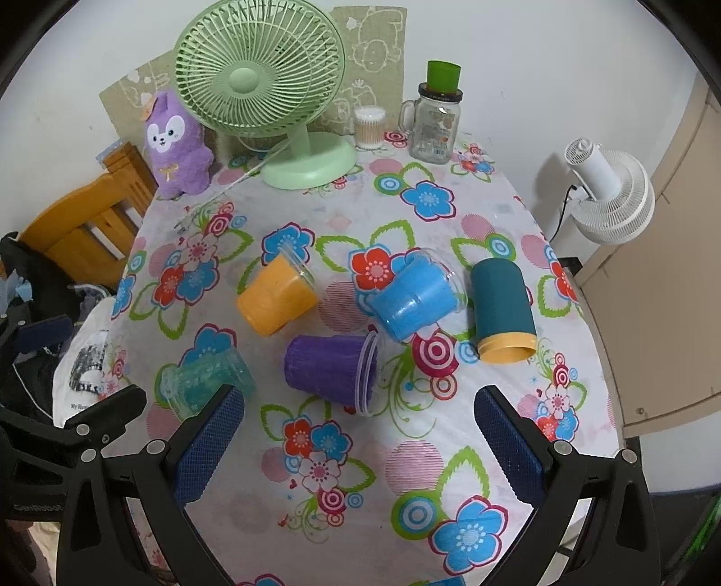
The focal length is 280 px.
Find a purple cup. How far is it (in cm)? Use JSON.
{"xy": [331, 369], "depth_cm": 22.3}
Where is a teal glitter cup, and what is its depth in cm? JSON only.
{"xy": [203, 383], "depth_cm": 22.1}
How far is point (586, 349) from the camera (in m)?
0.278
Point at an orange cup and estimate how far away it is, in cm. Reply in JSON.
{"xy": [277, 297], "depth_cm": 26.5}
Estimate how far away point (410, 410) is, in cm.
26.5
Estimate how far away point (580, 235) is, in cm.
92.3
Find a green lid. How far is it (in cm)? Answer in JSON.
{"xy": [444, 77], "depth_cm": 29.9}
